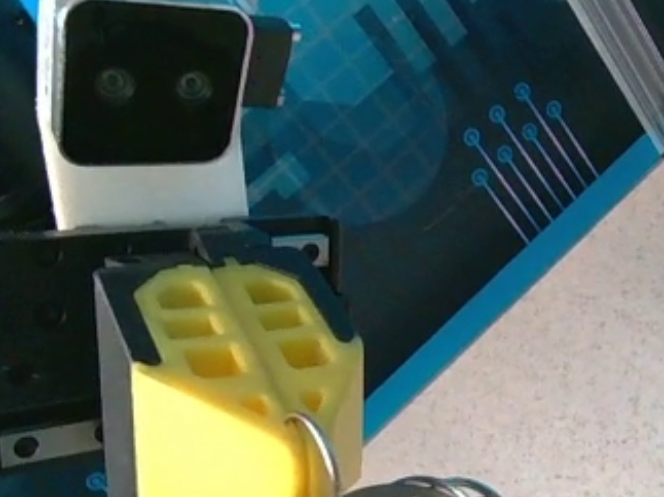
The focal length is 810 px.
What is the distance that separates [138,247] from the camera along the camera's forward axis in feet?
0.684

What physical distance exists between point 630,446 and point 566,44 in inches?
18.15

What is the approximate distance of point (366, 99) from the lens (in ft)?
2.588

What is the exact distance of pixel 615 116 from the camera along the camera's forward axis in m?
0.867

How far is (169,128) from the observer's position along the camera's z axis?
0.677 ft

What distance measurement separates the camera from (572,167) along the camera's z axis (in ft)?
2.841

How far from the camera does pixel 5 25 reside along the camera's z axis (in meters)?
0.259

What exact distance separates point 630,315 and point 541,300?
0.113 meters

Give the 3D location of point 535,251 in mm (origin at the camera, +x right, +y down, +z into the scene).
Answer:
(219, 3, 849)

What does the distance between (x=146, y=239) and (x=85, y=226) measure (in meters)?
0.017

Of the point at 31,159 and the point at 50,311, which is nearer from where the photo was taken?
the point at 50,311

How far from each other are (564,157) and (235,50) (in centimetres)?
71.9

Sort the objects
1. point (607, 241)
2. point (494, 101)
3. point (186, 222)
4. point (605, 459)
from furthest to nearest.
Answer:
1. point (494, 101)
2. point (607, 241)
3. point (605, 459)
4. point (186, 222)

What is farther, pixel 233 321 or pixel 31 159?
pixel 31 159

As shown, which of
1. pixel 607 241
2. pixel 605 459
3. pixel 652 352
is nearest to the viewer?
pixel 605 459

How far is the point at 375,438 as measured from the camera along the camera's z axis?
2.500 ft

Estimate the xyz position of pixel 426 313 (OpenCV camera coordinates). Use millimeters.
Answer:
(101, 69, 850)

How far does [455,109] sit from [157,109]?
64.5cm

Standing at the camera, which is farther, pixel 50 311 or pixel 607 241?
pixel 607 241

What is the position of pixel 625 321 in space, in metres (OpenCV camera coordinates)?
(0.244, 0.061, 0.647)

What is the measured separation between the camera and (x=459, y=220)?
841 millimetres

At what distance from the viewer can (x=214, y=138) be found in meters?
0.213

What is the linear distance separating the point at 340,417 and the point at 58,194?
98mm
